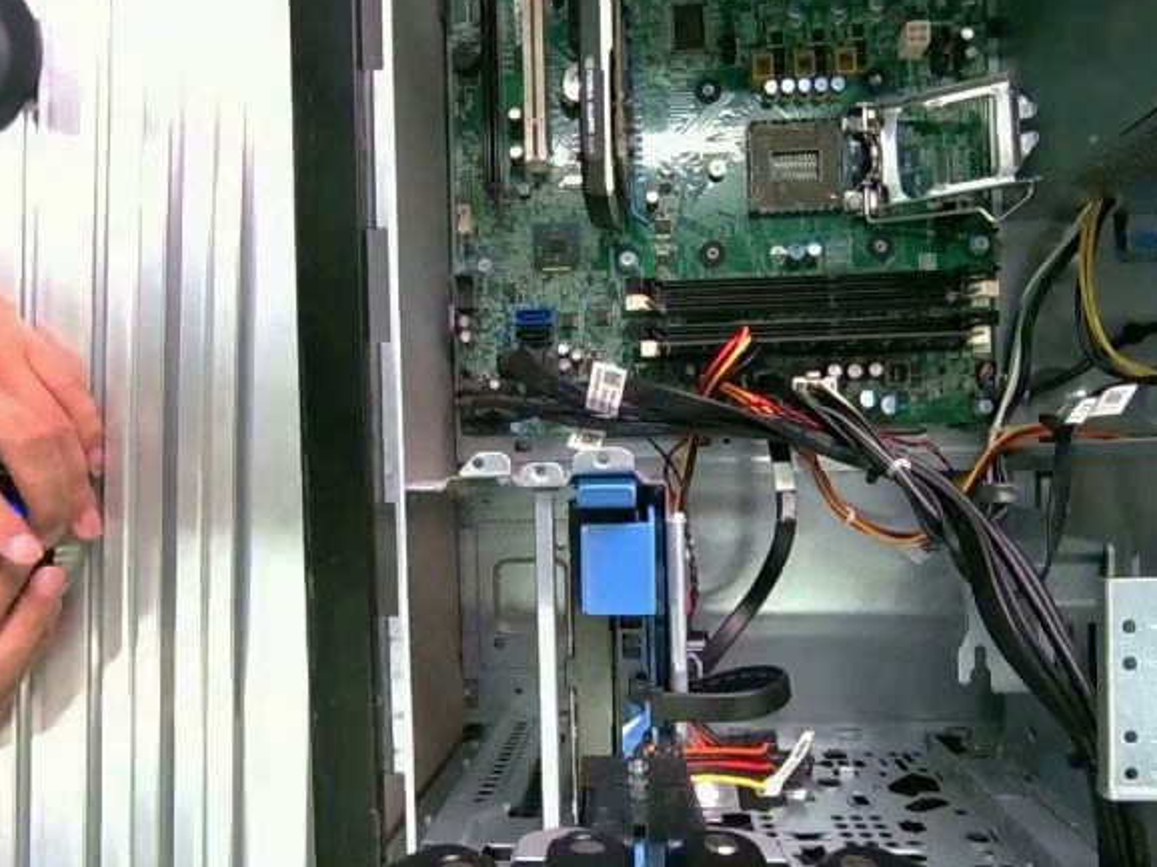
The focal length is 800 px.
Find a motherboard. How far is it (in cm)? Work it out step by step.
Pixel: (691, 165)
Edges: (455, 208), (983, 208)
Size in the image = 983 − 455 = 528 px
Physical size ≈ 23.2 cm
Distance from the camera = focal length × physical size ÷ size in the image = 800 × 23.2 ÷ 528 = 35.2 cm
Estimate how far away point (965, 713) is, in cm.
37.1
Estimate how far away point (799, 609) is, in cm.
37.7
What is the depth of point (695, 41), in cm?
35.7
